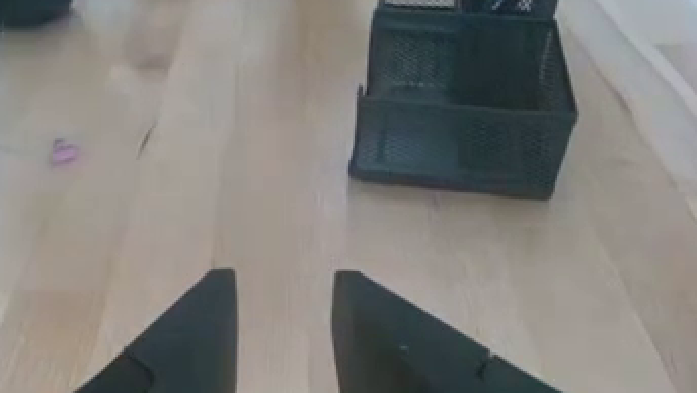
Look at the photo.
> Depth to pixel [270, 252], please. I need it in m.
Its depth is about 0.322 m.
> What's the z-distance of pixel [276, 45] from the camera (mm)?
I'd estimate 483 mm.
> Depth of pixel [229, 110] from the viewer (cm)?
I'd estimate 41.8 cm.
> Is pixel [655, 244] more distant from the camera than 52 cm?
No
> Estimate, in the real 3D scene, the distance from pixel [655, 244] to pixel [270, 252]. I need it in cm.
Around 18.1 cm, point to point.
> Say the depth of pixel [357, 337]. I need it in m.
Somewhere near 0.092 m.
